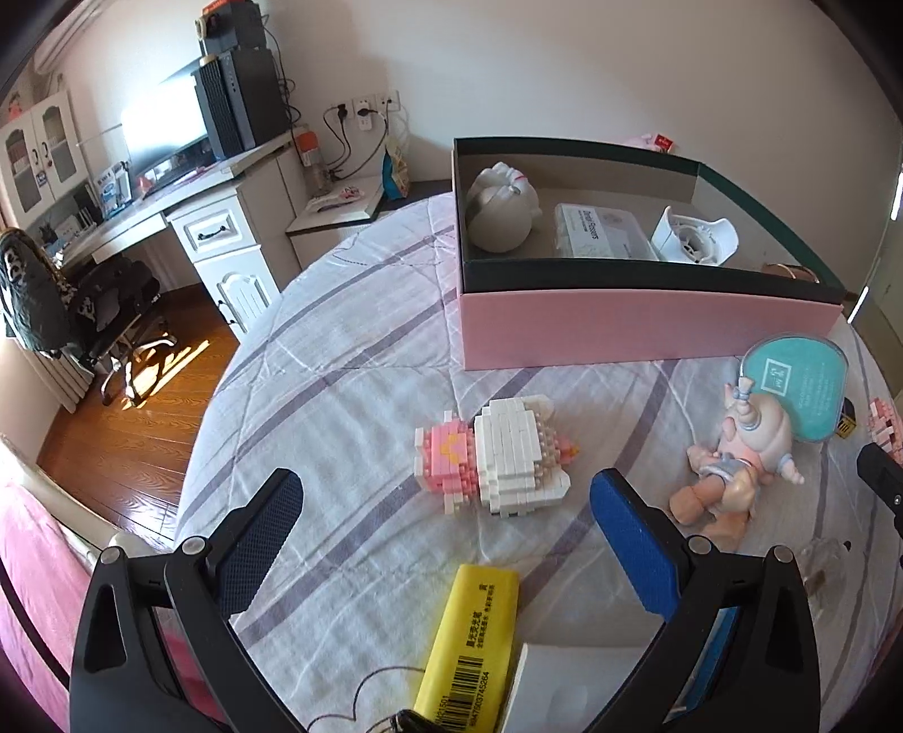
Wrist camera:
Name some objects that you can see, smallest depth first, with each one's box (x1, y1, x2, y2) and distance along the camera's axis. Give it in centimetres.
1. pink white block toy: [414, 395, 577, 516], 10.9 cm
2. pink cardboard box: [453, 138, 845, 369], 13.7 cm
3. white plastic holder: [651, 206, 739, 266], 15.2 cm
4. white drawer cabinet: [166, 159, 301, 341], 81.7 cm
5. white plastic packet: [623, 133, 675, 153], 96.4 cm

